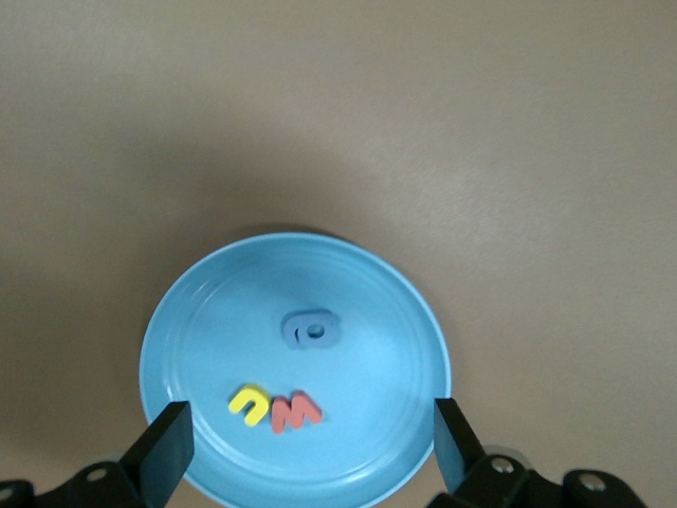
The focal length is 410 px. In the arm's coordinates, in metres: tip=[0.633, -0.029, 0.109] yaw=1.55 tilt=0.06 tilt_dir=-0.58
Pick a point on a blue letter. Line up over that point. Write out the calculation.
Blue letter: at (312, 330)
Spot straight below the gripper: (327, 322)
Offset right in the image ≈ -0.010 m
Offset up in the image ≈ -0.007 m
Image right, in the arm's axes = (cos(yaw), sin(yaw)) = (cos(1.55), sin(1.55)) = (0.021, 1.000)
Image up, in the arm's axes = (-sin(yaw), cos(yaw)) = (-1.000, 0.021)
Move = offset right * image right + offset up * image up = -0.010 * (0.021, 1.000) + (-0.007) * (-1.000, 0.021) = (0.007, -0.010) m
Target = tip + move = (0.633, -0.029) + (0.007, -0.010) = (0.640, -0.039) m
Length of the move = sqrt(0.007^2 + (-0.010)^2) = 0.012 m
Lined up before the move (within 0.02 m)? 0.012 < 0.02, so yes
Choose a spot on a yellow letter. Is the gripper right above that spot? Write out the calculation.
Yellow letter: at (252, 398)
Spot straight below the gripper: (327, 322)
Offset right in the image ≈ -0.051 m
Offset up in the image ≈ -0.053 m
Image right, in the arm's axes = (cos(yaw), sin(yaw)) = (cos(1.55), sin(1.55)) = (0.021, 1.000)
Image up, in the arm's axes = (-sin(yaw), cos(yaw)) = (-1.000, 0.021)
Move = offset right * image right + offset up * image up = -0.051 * (0.021, 1.000) + (-0.053) * (-1.000, 0.021) = (0.052, -0.052) m
Target = tip + move = (0.633, -0.029) + (0.052, -0.052) = (0.685, -0.081) m
Length of the move = sqrt(0.052^2 + (-0.052)^2) = 0.074 m
Lined up (within 0.02 m)? 0.074 >= 0.02, so no
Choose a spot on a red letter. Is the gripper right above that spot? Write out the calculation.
Red letter: at (293, 412)
Spot straight below the gripper: (327, 322)
Offset right in the image ≈ -0.024 m
Offset up in the image ≈ -0.064 m
Image right, in the arm's axes = (cos(yaw), sin(yaw)) = (cos(1.55), sin(1.55)) = (0.021, 1.000)
Image up, in the arm's axes = (-sin(yaw), cos(yaw)) = (-1.000, 0.021)
Move = offset right * image right + offset up * image up = -0.024 * (0.021, 1.000) + (-0.064) * (-1.000, 0.021) = (0.063, -0.025) m
Target = tip + move = (0.633, -0.029) + (0.063, -0.025) = (0.696, -0.054) m
Length of the move = sqrt(0.063^2 + (-0.025)^2) = 0.068 m
Lined up (within 0.02 m)? 0.068 >= 0.02, so no
